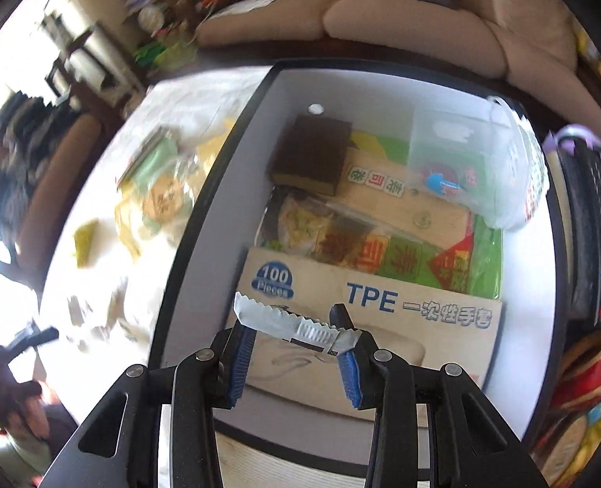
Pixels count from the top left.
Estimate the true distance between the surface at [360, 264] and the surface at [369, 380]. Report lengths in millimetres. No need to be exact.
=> 172
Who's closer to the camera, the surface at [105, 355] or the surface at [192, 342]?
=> surface at [192, 342]
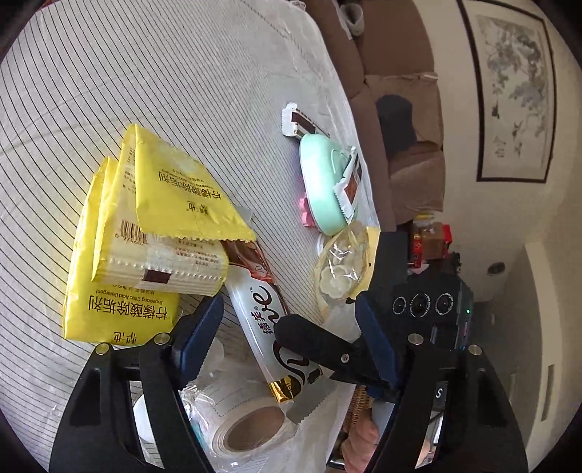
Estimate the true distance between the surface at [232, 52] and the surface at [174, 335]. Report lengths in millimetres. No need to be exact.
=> 192
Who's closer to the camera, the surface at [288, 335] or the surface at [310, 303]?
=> surface at [288, 335]
